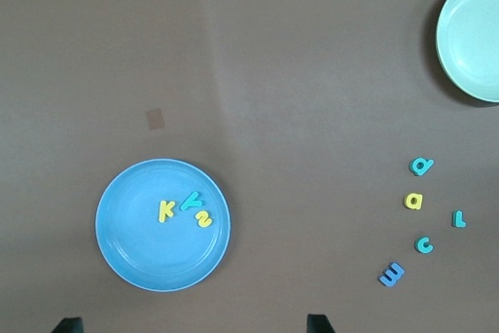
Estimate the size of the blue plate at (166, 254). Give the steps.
Real size ≈ 19.7 cm
Edges: (115, 177), (210, 272)
Apparent size = √((210 − 115)² + (272 − 177)²) = 134 px
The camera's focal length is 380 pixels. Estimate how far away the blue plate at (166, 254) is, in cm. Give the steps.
Distance from the camera = focal length × real size / apparent size = 380 × 19.7 / 134 = 55.9 cm
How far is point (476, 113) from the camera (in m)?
0.583
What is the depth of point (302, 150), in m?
0.578
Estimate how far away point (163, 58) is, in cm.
56.4
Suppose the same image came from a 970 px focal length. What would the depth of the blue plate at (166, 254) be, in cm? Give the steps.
Distance from the camera = focal length × real size / apparent size = 970 × 19.7 / 134 = 142.6 cm
